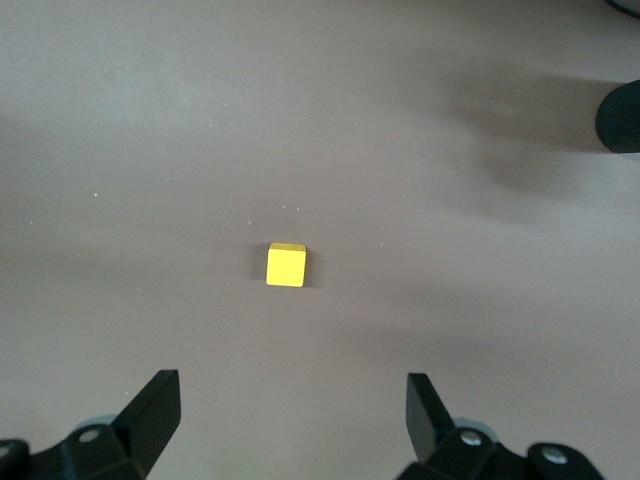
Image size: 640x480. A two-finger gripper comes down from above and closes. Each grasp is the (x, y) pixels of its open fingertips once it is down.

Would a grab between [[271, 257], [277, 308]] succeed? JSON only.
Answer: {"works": false, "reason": "finger_hits_object"}

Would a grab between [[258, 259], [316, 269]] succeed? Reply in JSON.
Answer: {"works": true}

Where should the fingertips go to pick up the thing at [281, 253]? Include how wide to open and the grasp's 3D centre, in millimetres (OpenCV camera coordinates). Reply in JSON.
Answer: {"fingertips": [[262, 260], [311, 264]], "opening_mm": 69, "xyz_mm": [-50, 30, 550]}

